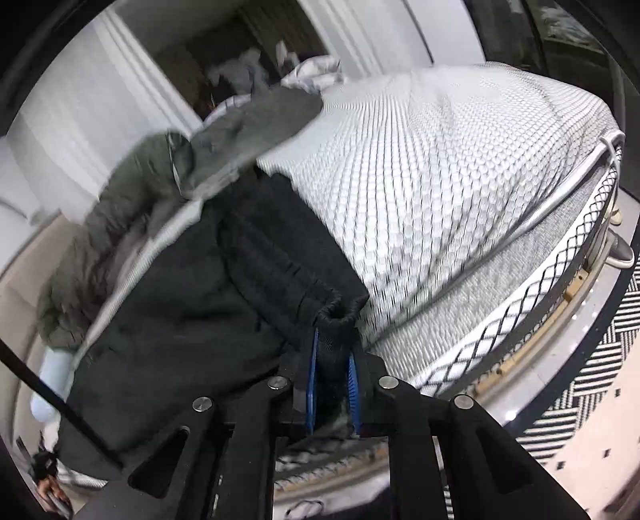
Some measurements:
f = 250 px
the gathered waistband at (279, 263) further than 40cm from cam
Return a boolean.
False
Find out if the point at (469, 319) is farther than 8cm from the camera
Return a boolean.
True
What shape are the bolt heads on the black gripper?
Round
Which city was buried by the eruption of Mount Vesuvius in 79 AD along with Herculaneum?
Pompeii was buried by the eruption along with Herculaneum.
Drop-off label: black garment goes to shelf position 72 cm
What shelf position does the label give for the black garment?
The label gives a shelf position of 72 cm.
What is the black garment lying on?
A bed with textured pale bedding
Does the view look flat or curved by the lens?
Curved, like a wide-angle lens
